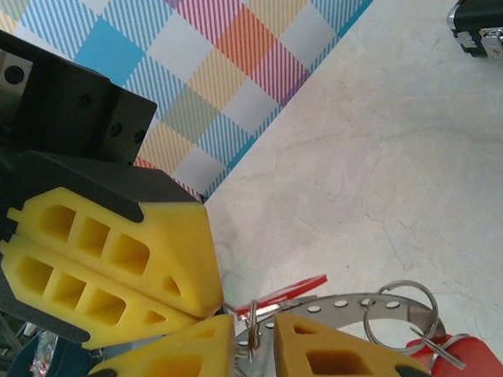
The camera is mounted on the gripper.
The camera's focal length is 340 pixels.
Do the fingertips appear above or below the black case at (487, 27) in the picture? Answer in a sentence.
In the picture, the fingertips are below the black case at (487, 27).
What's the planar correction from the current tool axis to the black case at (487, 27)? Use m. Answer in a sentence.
The in-plane displacement from the gripper axis to the black case at (487, 27) amounts to 0.219 m to the right and 0.083 m up.
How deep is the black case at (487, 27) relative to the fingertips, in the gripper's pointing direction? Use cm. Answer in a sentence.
Depth-wise, along the approach, the black case at (487, 27) lies in front of the fingers by 28.4 cm.
